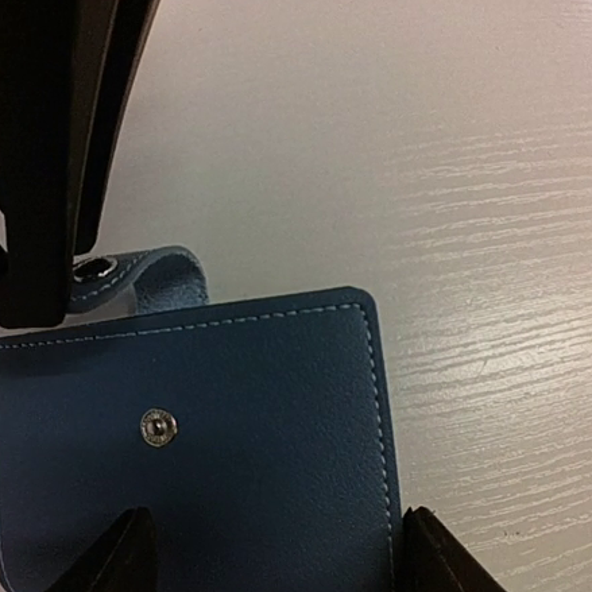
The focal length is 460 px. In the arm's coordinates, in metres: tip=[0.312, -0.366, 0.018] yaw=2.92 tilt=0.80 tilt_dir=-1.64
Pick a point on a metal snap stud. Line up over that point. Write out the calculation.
Metal snap stud: at (159, 428)
Going straight down, the gripper lands at: (276, 535)
Gap right in the picture: about -0.026 m
Gap up in the picture: about 0.024 m
Picture right, in the arm's axes = (cos(yaw), sin(yaw)) = (cos(2.92), sin(2.92)) = (-0.976, 0.220)
Picture up, in the arm's axes = (-sin(yaw), cos(yaw)) = (-0.220, -0.976)
Move = gap right * picture right + gap up * picture up = -0.026 * (-0.976, 0.220) + 0.024 * (-0.220, -0.976) = (0.020, -0.029) m
Goal = tip + move = (0.312, -0.366) + (0.020, -0.029) = (0.332, -0.395) m
Distance to move = sqrt(0.020^2 + (-0.029)^2) = 0.035 m
Already lined up (within 0.02 m)? 0.035 >= 0.02, so no
